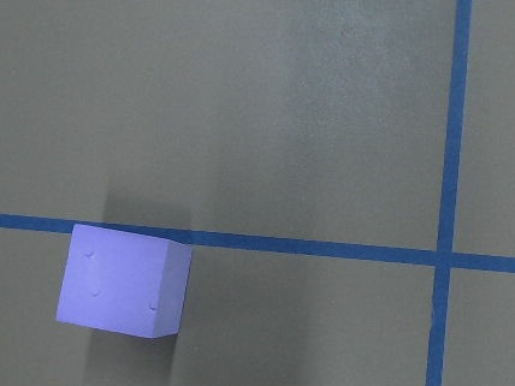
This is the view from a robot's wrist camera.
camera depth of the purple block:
33 cm.
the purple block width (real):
8 cm.
